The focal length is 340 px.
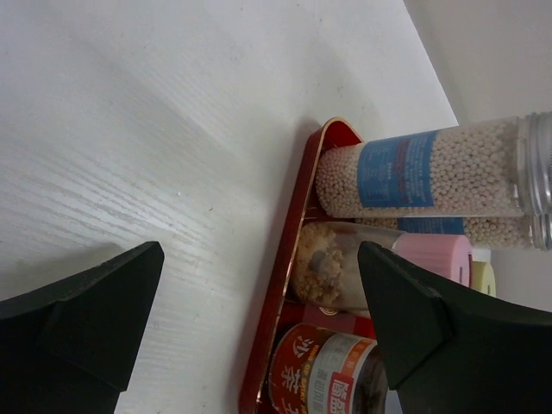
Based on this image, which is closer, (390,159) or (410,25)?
(390,159)

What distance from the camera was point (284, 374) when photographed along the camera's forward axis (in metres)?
0.206

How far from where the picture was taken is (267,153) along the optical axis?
236 mm

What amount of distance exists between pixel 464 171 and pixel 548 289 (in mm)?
741

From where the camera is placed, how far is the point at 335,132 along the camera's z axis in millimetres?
274

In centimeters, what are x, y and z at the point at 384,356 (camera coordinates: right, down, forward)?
(4.0, 5.0, 11.6)

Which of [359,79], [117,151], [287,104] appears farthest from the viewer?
[359,79]

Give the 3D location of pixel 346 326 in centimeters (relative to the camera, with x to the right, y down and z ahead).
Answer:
(6.9, 10.3, 30.1)

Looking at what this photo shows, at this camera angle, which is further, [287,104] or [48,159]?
[287,104]

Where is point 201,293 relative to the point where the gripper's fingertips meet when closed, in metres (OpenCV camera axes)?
(-0.034, 0.030, 0.043)

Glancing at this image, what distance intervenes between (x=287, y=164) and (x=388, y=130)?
0.613ft

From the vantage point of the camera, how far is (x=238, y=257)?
8.40 inches

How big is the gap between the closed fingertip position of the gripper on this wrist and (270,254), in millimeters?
85

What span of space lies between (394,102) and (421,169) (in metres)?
0.219

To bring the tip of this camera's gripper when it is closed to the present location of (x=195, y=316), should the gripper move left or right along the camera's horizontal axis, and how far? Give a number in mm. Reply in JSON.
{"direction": "left", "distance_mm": 37}

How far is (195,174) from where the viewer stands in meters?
0.192

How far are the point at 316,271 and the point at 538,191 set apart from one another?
13.4 cm

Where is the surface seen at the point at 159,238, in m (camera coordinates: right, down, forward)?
(-0.057, 0.014, 0.175)

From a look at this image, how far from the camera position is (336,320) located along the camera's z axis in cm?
29.1

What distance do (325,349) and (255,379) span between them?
0.045 metres

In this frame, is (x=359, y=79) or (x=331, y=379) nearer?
(x=331, y=379)

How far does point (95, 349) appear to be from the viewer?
9.9 cm

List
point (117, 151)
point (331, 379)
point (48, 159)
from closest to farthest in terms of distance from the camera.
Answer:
1. point (48, 159)
2. point (117, 151)
3. point (331, 379)

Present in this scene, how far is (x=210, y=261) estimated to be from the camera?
198mm

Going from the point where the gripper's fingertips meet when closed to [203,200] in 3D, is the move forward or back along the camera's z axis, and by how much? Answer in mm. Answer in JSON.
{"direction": "forward", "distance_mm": 46}

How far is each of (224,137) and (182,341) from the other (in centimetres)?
12.1

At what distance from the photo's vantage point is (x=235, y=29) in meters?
0.217
